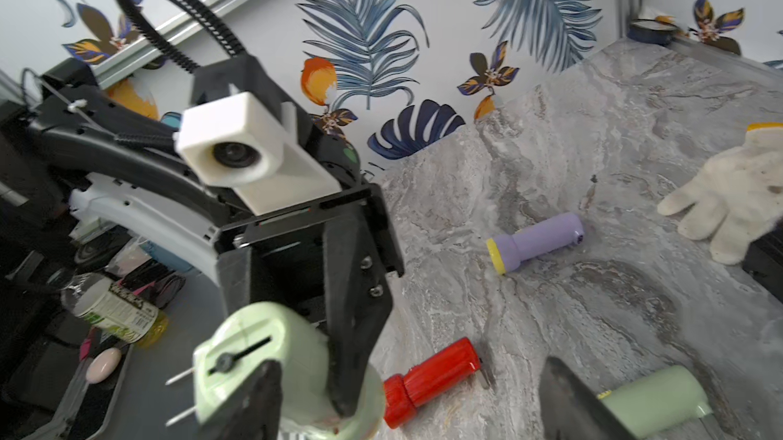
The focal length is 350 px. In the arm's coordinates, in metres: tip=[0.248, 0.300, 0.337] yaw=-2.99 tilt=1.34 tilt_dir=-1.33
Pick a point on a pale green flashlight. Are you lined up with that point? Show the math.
Pale green flashlight: at (289, 350)
Going straight down, the gripper lands: below the image
Gap right in the image ≈ -0.047 m
Gap up in the image ≈ 0.016 m
Image right, in the arm's axes = (cos(yaw), sin(yaw)) = (cos(-2.99), sin(-2.99)) = (-0.989, -0.151)
Image up, in the arm's axes = (-sin(yaw), cos(yaw)) = (0.151, -0.989)
Move = gap right × image right + gap up × image up = -0.047 × (-0.989, -0.151) + 0.016 × (0.151, -0.989) = (0.049, -0.009) m
Goal = tip + move = (0.248, 0.300) + (0.049, -0.009) = (0.297, 0.291) m
Distance to move = √(0.049² + (-0.009)²) = 0.050 m
Lined up (within 0.02 m)? 0.050 ≥ 0.02, so no
